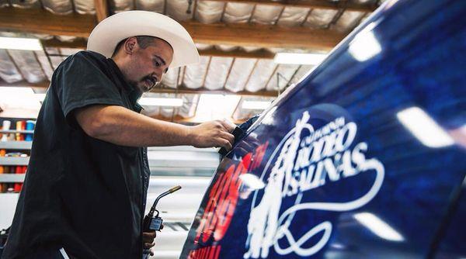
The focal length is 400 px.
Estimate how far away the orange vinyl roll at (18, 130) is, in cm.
719.1
